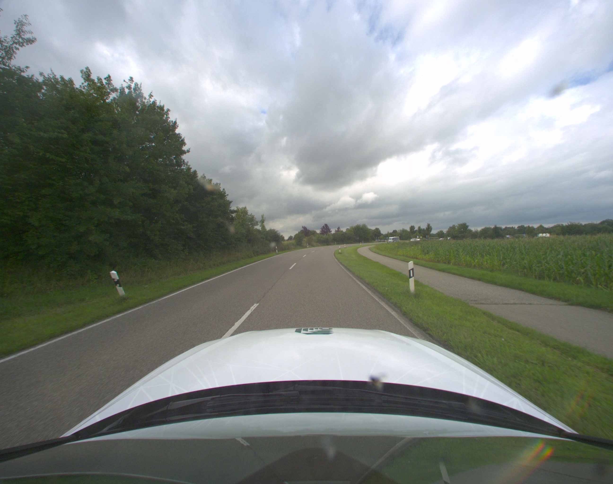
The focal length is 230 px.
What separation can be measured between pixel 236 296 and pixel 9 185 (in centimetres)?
929

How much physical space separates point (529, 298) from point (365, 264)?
33.1 feet

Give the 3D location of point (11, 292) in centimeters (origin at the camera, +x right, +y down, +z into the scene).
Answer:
(-1009, 172, 773)

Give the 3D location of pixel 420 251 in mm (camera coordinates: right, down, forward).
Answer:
(10617, 1008, 22236)

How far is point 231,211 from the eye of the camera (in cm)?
2437

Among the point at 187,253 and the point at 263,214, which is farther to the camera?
the point at 263,214

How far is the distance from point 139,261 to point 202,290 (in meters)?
7.95

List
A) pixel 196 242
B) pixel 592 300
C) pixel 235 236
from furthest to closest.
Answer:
pixel 235 236 → pixel 196 242 → pixel 592 300

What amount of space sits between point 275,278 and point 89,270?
27.3ft

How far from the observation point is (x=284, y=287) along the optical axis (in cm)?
826

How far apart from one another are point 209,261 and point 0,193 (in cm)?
1129

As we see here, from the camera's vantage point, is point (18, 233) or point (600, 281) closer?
point (600, 281)

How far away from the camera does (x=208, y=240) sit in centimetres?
2101

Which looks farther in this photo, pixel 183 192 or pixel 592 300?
pixel 183 192

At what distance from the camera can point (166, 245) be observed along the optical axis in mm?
14949

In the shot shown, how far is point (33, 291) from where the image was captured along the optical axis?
7911 millimetres

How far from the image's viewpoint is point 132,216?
11127 mm

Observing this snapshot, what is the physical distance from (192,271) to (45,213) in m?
6.68

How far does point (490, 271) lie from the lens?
11.7 m

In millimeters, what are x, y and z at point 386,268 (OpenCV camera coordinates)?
(4819, 1768, 14666)

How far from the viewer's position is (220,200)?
60.0 ft

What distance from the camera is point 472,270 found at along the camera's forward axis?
39.6 ft

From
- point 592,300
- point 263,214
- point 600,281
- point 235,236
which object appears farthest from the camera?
point 263,214
